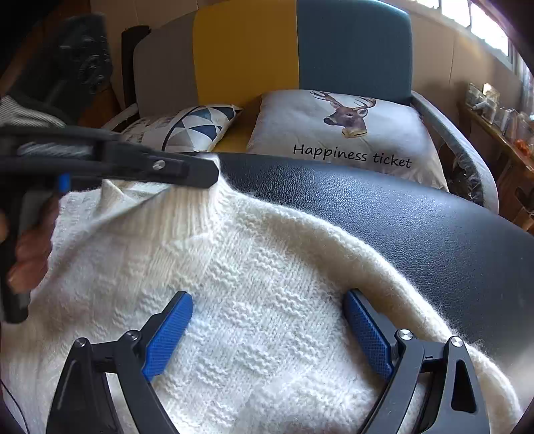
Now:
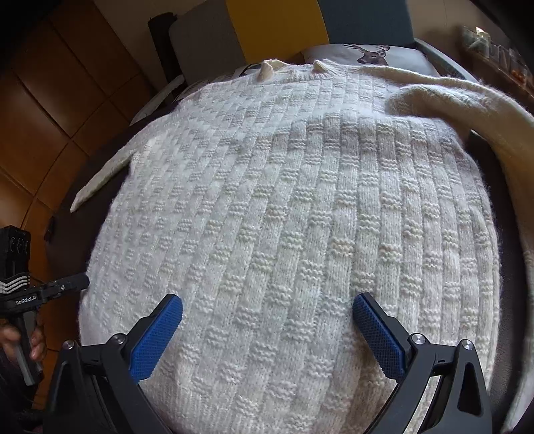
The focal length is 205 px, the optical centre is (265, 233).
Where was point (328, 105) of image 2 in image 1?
hidden
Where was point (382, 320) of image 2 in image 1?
on the gripper
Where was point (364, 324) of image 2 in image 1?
on the gripper
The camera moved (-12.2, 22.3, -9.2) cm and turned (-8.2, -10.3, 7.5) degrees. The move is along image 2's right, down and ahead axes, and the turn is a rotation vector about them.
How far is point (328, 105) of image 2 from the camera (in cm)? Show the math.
Match in image 1: hidden, so can't triangulate
Depth ~ 20.3 cm
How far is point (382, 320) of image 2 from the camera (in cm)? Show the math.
Match in image 1: it moves with the camera, so can't triangulate
Depth ~ 7.9 cm
